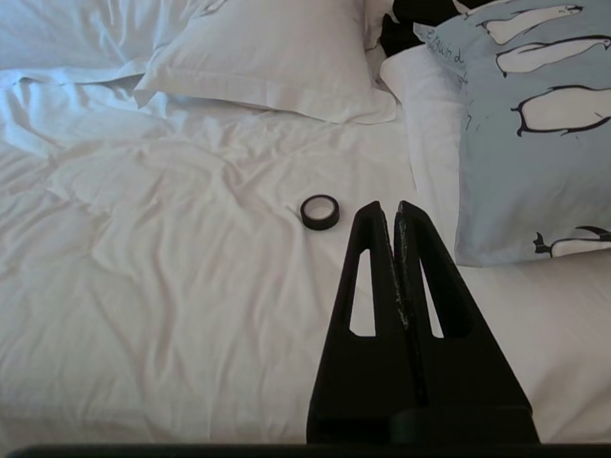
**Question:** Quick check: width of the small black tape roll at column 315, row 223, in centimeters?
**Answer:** 6 centimeters

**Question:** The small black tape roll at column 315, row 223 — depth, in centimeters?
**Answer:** 57 centimeters

